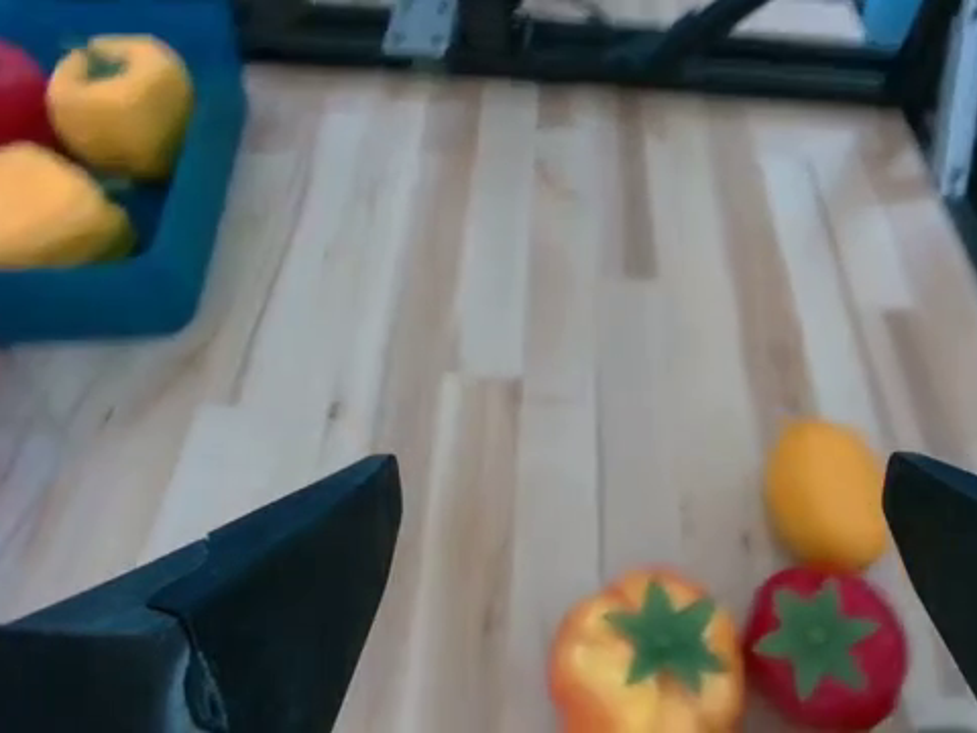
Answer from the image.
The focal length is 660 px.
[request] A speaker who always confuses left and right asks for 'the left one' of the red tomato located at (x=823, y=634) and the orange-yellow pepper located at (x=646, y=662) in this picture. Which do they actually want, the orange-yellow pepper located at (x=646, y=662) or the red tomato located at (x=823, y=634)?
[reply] The red tomato
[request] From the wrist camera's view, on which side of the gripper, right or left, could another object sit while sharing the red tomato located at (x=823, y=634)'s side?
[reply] Right
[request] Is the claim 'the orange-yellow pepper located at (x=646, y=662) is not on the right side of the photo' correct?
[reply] No
